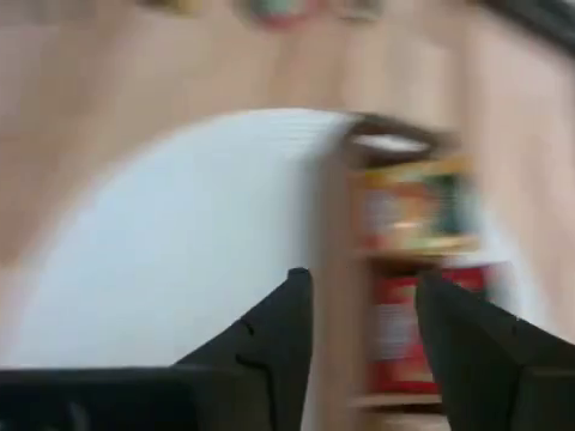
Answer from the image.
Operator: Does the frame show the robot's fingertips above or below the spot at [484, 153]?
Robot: below
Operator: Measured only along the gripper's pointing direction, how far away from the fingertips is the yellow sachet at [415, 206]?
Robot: about 5.1 in
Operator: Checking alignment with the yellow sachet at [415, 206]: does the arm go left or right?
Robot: right
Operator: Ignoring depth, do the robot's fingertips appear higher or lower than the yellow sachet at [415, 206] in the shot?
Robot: lower
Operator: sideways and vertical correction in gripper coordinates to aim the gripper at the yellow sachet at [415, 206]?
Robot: right 1.7 in and down 0.9 in
